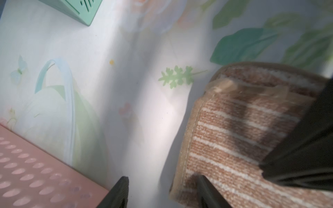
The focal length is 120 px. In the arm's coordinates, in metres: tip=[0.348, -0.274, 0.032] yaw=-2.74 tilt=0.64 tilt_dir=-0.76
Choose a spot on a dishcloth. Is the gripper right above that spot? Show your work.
Dishcloth: pixel (234, 134)
Where the gripper would land: (169, 167)
Gap right in the picture ≈ 0.057 m
Gap up in the picture ≈ 0.029 m
Picture right, in the arm's axes = (cos(yaw), sin(yaw)) = (cos(-2.74), sin(-2.74)) = (-0.920, -0.391)
Picture up, in the arm's axes = (-sin(yaw), cos(yaw)) = (0.391, -0.920)
Move = gap right · picture right + gap up · picture up = 0.057 · (-0.920, -0.391) + 0.029 · (0.391, -0.920) = (-0.041, -0.049) m
New position = tip + move = (0.348, -0.274) + (-0.041, -0.049) = (0.307, -0.323) m
Distance to move = √((-0.041)² + (-0.049)²) = 0.064 m
Lined up (within 0.02 m)? 0.064 ≥ 0.02, so no
